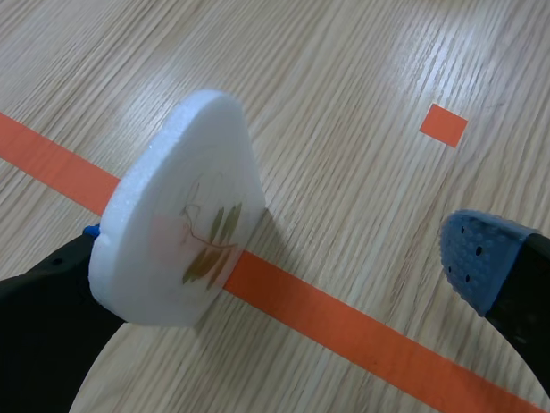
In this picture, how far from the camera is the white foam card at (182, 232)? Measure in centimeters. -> Around 9.1 cm.
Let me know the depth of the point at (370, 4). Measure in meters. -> It's 0.205 m away.
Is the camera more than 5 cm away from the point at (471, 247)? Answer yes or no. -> yes
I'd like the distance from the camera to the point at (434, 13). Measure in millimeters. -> That's 202 mm.
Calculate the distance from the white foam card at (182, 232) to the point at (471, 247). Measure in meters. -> That's roughly 0.078 m.
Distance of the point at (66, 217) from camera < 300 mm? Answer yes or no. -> yes
